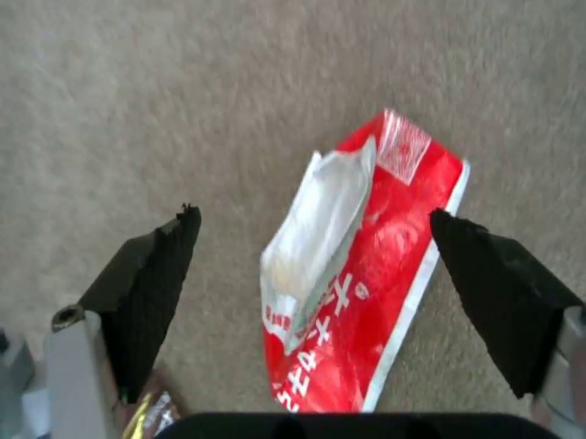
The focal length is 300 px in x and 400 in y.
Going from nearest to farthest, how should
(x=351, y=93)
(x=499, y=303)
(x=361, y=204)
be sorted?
(x=499, y=303) < (x=361, y=204) < (x=351, y=93)

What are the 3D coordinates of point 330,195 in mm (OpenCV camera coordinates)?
(21, -11, 171)

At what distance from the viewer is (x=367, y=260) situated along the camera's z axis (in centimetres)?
17.4

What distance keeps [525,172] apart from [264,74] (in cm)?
18.2

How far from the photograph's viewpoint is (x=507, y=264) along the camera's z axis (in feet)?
0.287

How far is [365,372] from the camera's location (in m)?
0.173

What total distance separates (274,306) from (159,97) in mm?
152

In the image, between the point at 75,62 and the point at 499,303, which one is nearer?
the point at 499,303

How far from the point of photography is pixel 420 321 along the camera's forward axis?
0.617 ft

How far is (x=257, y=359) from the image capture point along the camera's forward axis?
7.87 inches

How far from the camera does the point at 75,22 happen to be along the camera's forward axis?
24.3cm

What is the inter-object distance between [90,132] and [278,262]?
0.577ft

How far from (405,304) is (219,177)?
0.459 ft

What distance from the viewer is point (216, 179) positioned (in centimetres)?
21.5

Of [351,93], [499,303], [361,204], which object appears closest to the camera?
[499,303]

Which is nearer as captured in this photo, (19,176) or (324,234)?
(324,234)

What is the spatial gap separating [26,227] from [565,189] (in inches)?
15.12

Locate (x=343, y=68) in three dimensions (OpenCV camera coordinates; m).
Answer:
(0.036, -0.081, 0.211)

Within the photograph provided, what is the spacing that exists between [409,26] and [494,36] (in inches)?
2.18

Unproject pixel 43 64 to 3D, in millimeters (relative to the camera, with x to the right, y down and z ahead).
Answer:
(-207, -97, 243)

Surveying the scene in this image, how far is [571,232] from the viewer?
0.182 m

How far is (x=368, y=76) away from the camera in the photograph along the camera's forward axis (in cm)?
20.8
